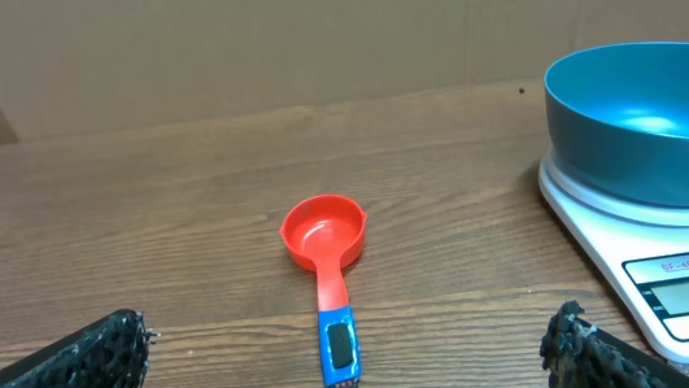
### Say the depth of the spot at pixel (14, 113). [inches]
23

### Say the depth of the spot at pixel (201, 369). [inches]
11

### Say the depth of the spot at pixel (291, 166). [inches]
18

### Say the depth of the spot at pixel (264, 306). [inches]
12

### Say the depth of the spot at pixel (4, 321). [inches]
13

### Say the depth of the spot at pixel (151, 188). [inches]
18

